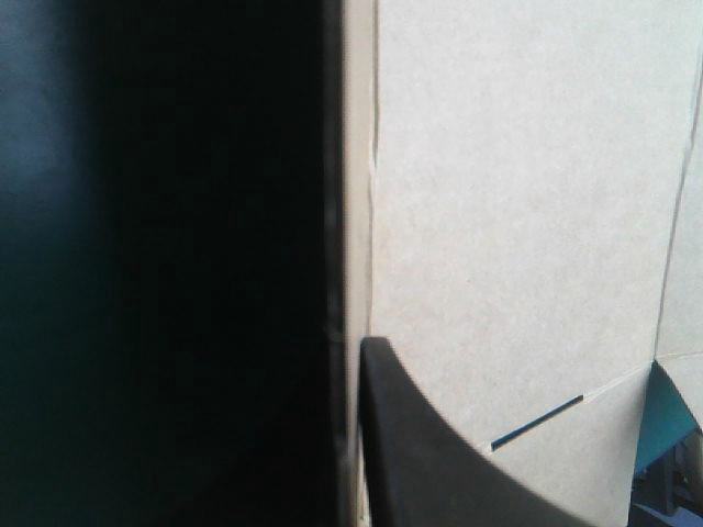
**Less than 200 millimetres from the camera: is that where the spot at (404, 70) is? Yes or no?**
Yes.

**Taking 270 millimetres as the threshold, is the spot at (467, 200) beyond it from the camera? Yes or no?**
No.

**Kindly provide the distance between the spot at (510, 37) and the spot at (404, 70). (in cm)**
Looks like 4.1 centimetres.

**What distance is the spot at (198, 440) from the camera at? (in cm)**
That's 13.3 centimetres.

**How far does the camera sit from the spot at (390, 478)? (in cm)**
Depth: 6.7 centimetres.

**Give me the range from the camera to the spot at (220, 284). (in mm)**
Roughly 126 millimetres.

